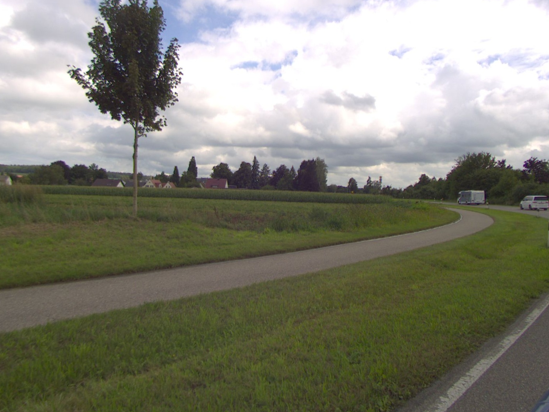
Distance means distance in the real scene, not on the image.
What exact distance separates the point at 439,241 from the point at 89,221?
11.7 m

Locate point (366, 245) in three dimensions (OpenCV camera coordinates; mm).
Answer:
(3050, 1258, 13186)

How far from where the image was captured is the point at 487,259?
10240 millimetres

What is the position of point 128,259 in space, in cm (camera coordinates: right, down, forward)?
(-326, 115, 846)

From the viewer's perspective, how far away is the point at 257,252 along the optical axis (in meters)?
10.8

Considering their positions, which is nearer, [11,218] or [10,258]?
[10,258]

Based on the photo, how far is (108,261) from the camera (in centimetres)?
814

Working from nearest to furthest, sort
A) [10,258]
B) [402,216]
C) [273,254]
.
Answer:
[10,258] < [273,254] < [402,216]

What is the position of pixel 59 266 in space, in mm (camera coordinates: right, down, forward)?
(-4260, 1156, 7453)

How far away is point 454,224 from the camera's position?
24438 millimetres

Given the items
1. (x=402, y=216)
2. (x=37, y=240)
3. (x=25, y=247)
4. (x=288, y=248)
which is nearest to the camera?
(x=25, y=247)

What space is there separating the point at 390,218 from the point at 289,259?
13874 millimetres

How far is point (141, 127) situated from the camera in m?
12.7

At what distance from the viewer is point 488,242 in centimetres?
1423

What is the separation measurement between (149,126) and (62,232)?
440 centimetres

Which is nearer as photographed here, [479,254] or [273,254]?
[273,254]

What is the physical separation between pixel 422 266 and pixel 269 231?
6564 millimetres

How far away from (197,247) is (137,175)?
3719 mm

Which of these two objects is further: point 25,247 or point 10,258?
point 25,247

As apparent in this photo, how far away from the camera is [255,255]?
35.0 feet

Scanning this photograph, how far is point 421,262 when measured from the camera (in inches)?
388

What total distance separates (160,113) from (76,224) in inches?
190

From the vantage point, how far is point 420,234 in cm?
1739
